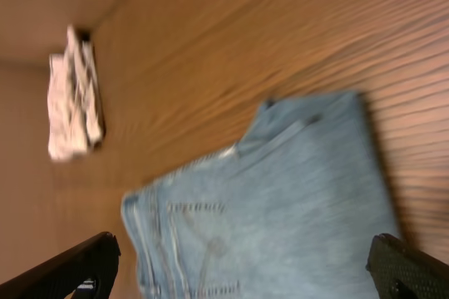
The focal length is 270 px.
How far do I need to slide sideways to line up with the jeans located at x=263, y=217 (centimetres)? About 1.8 centimetres to the right.
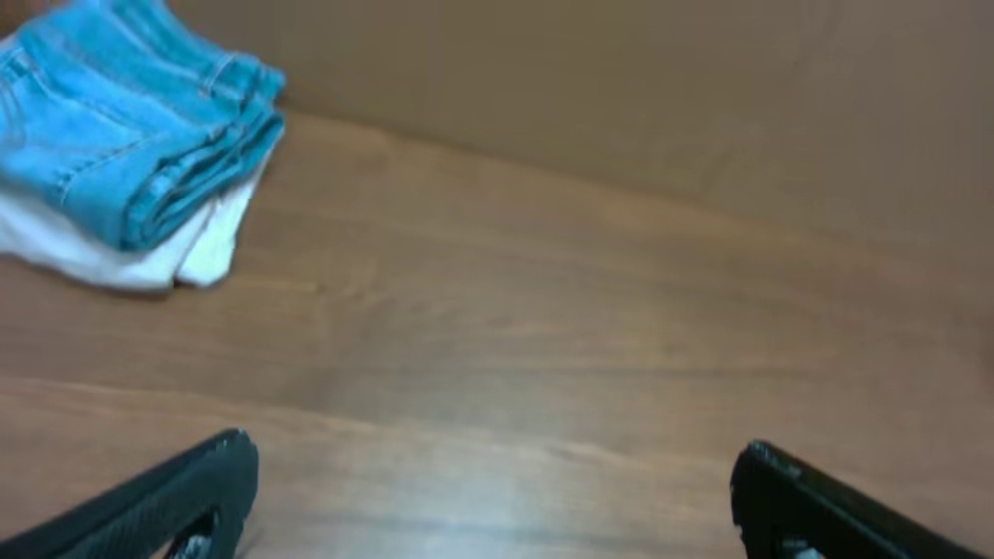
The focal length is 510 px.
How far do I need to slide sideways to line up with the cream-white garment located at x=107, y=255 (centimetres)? About 29.7 centimetres to the left.
